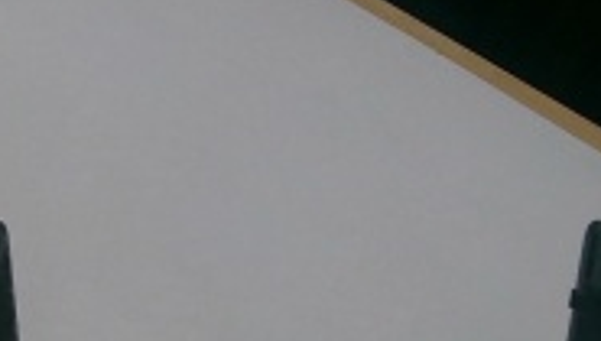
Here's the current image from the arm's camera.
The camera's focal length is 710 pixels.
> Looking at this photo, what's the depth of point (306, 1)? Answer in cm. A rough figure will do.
48 centimetres.
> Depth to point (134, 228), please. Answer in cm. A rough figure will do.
24 centimetres.
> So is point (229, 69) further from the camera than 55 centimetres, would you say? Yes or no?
No.
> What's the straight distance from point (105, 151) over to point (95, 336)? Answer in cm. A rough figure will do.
9 centimetres.
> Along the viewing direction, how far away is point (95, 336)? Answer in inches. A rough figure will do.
8 inches.
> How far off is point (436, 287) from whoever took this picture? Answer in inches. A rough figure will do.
11 inches.
